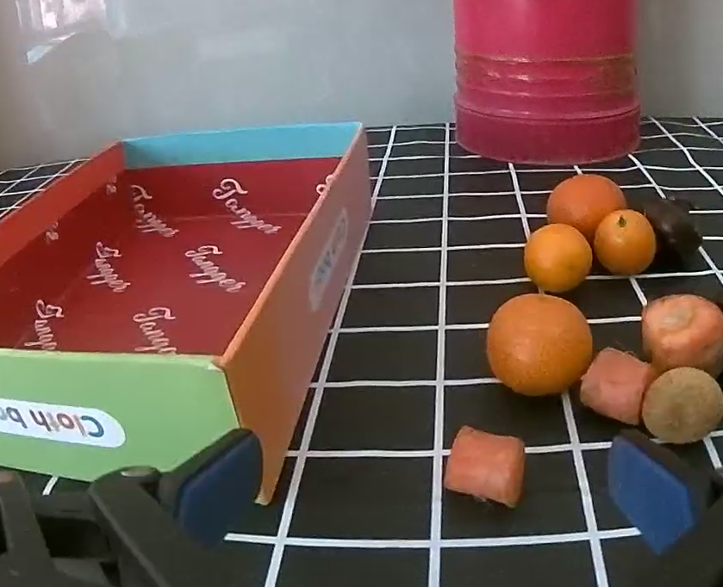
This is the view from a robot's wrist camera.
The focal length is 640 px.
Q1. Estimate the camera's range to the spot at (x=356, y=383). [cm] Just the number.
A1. 25.0

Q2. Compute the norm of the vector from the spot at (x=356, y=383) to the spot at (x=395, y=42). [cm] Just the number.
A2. 40.8

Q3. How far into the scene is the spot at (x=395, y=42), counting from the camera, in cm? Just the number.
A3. 55.9

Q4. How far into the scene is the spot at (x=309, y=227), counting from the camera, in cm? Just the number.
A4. 24.5

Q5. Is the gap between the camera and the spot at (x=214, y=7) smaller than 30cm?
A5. no

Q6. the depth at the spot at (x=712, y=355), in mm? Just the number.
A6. 205

